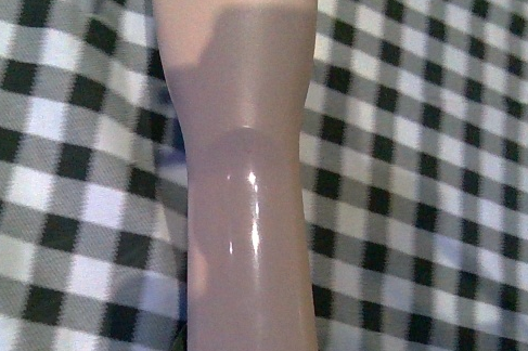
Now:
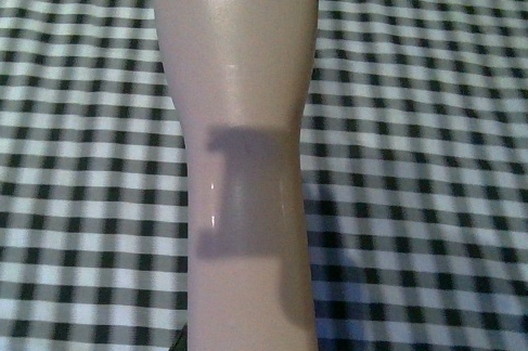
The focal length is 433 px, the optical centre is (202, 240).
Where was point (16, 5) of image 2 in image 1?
out of view
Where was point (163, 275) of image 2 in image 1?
[353, 211]
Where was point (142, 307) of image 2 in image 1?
[322, 254]
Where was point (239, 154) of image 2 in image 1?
moved
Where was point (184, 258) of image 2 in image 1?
[381, 191]
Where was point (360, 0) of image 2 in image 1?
out of view
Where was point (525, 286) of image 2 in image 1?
out of view
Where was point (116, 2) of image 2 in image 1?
out of view
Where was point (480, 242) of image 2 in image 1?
out of view
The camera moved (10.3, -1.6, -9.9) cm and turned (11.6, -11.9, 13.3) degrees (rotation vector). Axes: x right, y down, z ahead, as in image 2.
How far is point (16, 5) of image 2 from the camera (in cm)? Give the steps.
In image 1: out of view, so can't triangulate
Estimated depth ≈ 31.0 cm
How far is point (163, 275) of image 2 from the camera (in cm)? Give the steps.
In image 1: (353, 211)
Lens distortion: small
Without the rotation = (353, 211) rotated by (-11.6, 11.9, -13.3) degrees = (461, 251)
Parallax in x = 461 − 163 = 298 px
Pixels from centre = 461 − 202 = 259 px
Depth = (focal length × move right − pixels from centre × move ahead) ÷ parallax = (433 × 10.3 − 259 × (-9.9)) ÷ 298 = (4459.9 − (-2564.1)) ÷ 298 = 7024 ÷ 298 = 23.6 cm
